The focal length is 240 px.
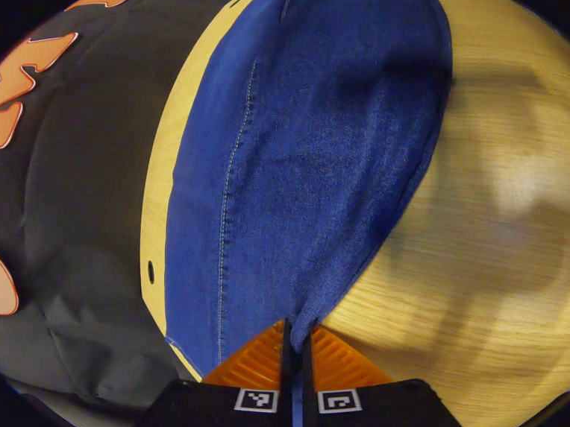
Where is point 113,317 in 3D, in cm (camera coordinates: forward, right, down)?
(50.1, -51.2, 33.5)

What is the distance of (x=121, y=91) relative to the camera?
1.457 feet

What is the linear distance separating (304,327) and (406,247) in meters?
0.08

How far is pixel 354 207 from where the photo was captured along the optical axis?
0.386 feet

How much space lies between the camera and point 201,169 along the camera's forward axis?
0.857 feet

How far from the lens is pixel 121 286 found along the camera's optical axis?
1.758ft

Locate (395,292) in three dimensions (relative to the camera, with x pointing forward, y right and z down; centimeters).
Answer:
(10.3, 5.4, 4.4)

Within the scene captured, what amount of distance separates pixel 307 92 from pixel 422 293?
15.7 cm

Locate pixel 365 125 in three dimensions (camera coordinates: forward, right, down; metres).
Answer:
(0.114, 0.042, -0.054)

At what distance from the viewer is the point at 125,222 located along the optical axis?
0.54 metres

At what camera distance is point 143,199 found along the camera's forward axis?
56.9cm

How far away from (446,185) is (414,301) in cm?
6.4

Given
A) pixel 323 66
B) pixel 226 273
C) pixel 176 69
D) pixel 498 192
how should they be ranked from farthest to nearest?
pixel 176 69 → pixel 226 273 → pixel 323 66 → pixel 498 192

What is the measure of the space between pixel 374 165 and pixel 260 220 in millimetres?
95

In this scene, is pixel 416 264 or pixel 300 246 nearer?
pixel 416 264

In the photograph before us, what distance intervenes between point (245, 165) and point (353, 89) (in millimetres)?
109

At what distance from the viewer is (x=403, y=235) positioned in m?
0.10

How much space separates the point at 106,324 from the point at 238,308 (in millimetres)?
626

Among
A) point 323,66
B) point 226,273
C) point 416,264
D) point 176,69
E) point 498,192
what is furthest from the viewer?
point 176,69

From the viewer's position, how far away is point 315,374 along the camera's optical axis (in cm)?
8.0

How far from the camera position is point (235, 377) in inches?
3.08
